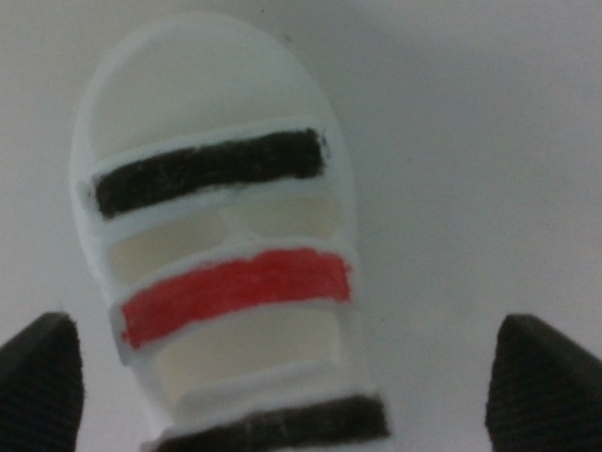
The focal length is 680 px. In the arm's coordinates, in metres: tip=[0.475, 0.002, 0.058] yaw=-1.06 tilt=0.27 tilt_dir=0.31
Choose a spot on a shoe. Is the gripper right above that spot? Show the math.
Shoe: pixel (220, 263)
Where the gripper would land: (286, 344)
Error right in the picture ~ -0.012 m
Error up in the picture ~ 0.015 m
Picture right, in the arm's axes = (cos(yaw), sin(yaw)) = (cos(-1.06), sin(-1.06)) = (0.489, -0.872)
Picture up, in the arm's axes = (-sin(yaw), cos(yaw)) = (0.872, 0.489)
Move = error right * picture right + error up * picture up = -0.012 * (0.489, -0.872) + 0.015 * (0.872, 0.489) = (0.007, 0.018) m
Target = tip + move = (0.475, 0.002) + (0.007, 0.018) = (0.482, 0.020) m
Distance to move = sqrt(0.007**2 + 0.018**2) = 0.019 m
Lined up (within 0.02 m)? 0.019 < 0.02, so yes
